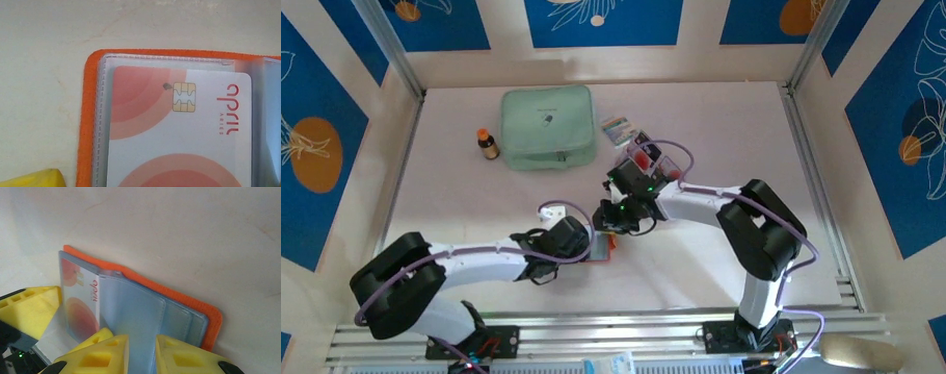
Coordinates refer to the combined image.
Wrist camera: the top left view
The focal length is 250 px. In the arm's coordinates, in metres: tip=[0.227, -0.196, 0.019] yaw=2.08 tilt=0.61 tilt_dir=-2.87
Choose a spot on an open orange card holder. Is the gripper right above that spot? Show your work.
Open orange card holder: pixel (85, 128)
Where the gripper would land: (169, 180)
Gap right in the image ≈ -0.033 m
Gap up in the image ≈ 0.021 m
Image right, in the arm's axes = (cos(yaw), sin(yaw)) = (cos(2.08), sin(2.08)) = (-0.487, 0.873)
Image up, in the arm's axes = (-sin(yaw), cos(yaw)) = (-0.873, -0.487)
Move = gap right × image right + gap up × image up = -0.033 × (-0.487, 0.873) + 0.021 × (-0.873, -0.487) = (-0.002, -0.039) m
Target = tip + move = (0.227, -0.196) + (-0.002, -0.039) = (0.225, -0.235) m
Length of the move = √((-0.002)² + (-0.039)²) = 0.039 m
Lined up (within 0.02 m)? 0.039 ≥ 0.02, so no
